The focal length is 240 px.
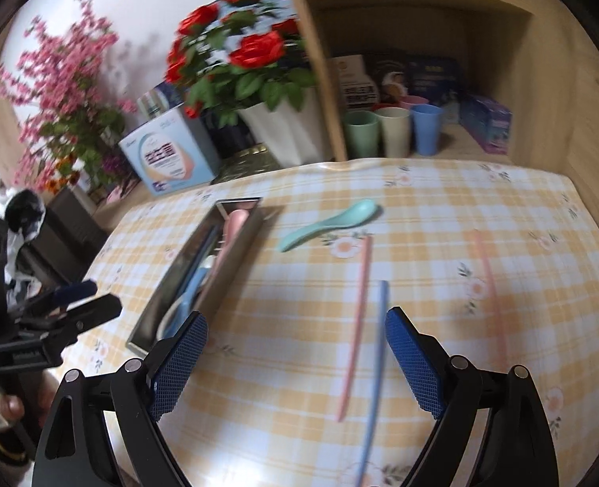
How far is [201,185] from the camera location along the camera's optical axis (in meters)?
0.636

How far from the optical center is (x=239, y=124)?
25.59 inches

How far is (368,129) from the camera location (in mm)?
401

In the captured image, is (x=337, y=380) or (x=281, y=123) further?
(x=281, y=123)

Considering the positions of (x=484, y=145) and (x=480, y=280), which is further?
(x=484, y=145)

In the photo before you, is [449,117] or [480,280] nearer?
[480,280]

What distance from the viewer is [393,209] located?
1.112 ft

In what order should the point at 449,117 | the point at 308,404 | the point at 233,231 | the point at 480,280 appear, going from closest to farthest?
the point at 308,404
the point at 480,280
the point at 233,231
the point at 449,117

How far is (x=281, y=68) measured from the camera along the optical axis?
0.312 m

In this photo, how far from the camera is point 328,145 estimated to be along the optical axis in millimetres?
470

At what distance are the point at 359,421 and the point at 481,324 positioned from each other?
0.512ft

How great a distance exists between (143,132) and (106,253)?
348 millimetres

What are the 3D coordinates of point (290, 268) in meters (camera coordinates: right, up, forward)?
(-0.011, -0.032, 0.315)

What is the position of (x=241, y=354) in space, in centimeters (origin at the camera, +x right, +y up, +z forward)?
(-6.4, -12.2, 24.7)

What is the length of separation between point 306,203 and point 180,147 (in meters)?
0.408

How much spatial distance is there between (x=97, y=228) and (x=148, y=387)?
38.07 inches

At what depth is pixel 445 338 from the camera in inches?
7.83

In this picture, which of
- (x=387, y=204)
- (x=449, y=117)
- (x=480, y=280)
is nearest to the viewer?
(x=480, y=280)

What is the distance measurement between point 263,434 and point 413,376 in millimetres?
183

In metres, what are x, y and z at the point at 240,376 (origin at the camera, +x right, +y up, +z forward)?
(-0.062, -0.142, 0.228)

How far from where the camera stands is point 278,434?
0.582 ft

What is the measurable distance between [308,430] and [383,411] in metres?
0.070

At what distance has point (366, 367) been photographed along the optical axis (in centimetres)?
20.5
